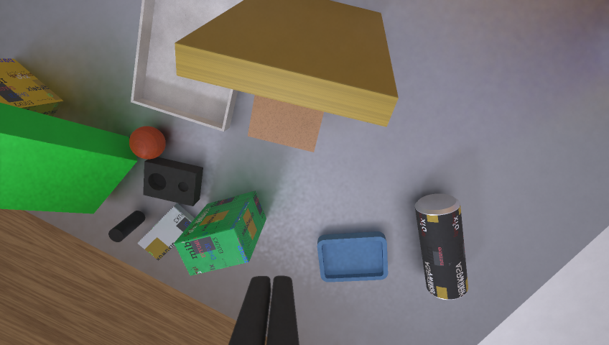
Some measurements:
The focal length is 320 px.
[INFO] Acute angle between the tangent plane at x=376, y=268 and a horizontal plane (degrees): 0°
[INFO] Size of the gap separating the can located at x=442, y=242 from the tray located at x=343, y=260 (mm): 43 mm
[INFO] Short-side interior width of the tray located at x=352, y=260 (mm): 58 mm
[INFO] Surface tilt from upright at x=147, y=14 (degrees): 0°
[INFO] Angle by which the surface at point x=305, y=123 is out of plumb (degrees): 90°
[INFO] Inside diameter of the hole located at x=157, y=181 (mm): 25 mm
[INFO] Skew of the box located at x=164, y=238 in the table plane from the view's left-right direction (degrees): 44°
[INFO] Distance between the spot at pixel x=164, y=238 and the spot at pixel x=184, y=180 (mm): 108 mm
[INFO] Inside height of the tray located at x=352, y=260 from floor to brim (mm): 8 mm
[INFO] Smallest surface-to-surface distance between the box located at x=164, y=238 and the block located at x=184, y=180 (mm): 13 mm
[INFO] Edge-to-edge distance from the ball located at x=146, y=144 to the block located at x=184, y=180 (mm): 4 mm
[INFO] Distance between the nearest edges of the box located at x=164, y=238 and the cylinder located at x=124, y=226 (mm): 15 mm
